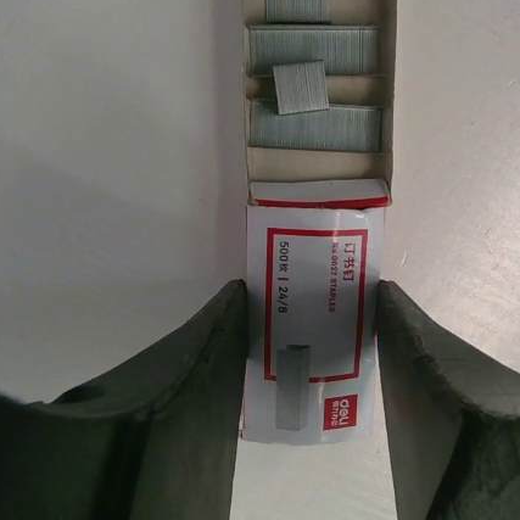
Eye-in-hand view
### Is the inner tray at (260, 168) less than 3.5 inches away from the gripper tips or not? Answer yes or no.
Yes

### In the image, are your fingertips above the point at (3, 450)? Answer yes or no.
Yes

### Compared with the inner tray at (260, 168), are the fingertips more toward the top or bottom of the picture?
Bottom

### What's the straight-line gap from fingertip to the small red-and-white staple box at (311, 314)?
0.4 inches

